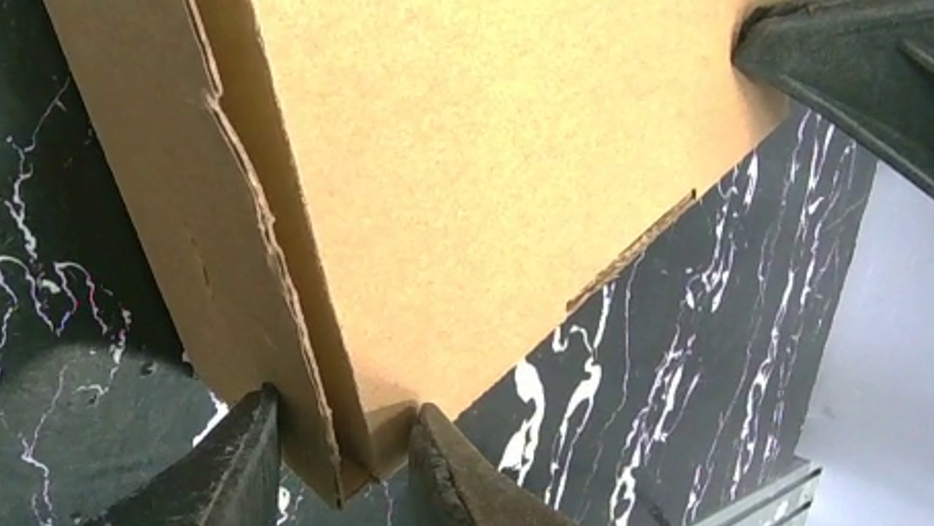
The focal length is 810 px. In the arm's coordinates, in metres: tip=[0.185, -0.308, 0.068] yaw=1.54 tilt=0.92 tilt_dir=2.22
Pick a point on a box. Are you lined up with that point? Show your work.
Box: at (401, 66)
Going straight down, the gripper lands at: (227, 366)
Offset right in the image ~ 0.001 m
Offset up in the image ~ 0.063 m
Image right, in the arm's axes = (cos(yaw), sin(yaw)) = (cos(1.54), sin(1.54)) = (0.031, 1.000)
Image up, in the arm's axes = (-sin(yaw), cos(yaw)) = (-1.000, 0.031)
Move = offset right * image right + offset up * image up = 0.001 * (0.031, 1.000) + 0.063 * (-1.000, 0.031) = (-0.063, 0.003) m
Goal = tip + move = (0.185, -0.308) + (-0.063, 0.003) = (0.122, -0.305) m
Length of the move = sqrt((-0.063)**2 + 0.003**2) = 0.063 m
Lined up (within 0.02 m)? 0.063 >= 0.02, so no
